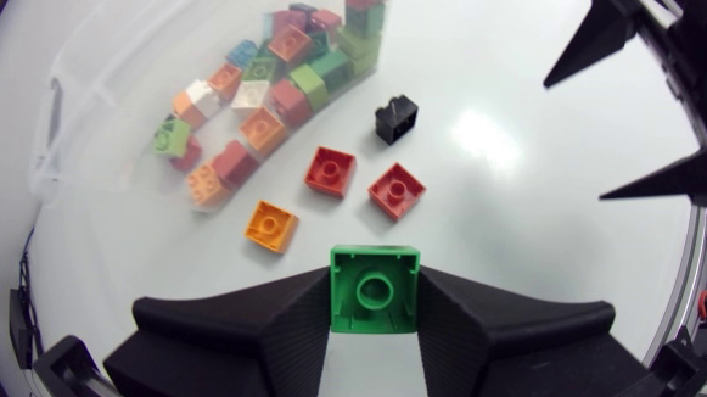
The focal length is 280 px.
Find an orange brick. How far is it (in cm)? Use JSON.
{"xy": [271, 225], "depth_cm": 20.8}
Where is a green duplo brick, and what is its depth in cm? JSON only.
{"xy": [375, 290], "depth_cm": 9.2}
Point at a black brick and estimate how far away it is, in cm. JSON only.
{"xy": [396, 117], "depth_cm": 21.0}
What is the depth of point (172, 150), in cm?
13.3
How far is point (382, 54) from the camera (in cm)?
26.8
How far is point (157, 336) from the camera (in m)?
0.038
